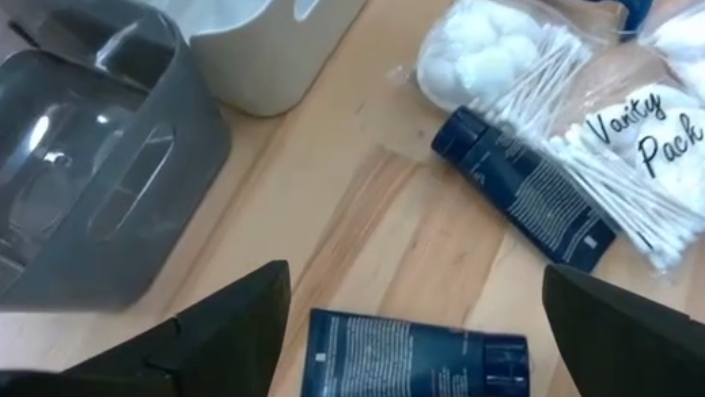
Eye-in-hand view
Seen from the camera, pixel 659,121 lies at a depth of 212 mm.
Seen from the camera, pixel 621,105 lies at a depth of 227 mm.
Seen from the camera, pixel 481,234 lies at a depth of 225 mm.
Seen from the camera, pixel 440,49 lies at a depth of 233 mm.
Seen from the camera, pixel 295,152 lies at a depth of 254 mm.
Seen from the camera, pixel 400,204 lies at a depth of 235 mm.
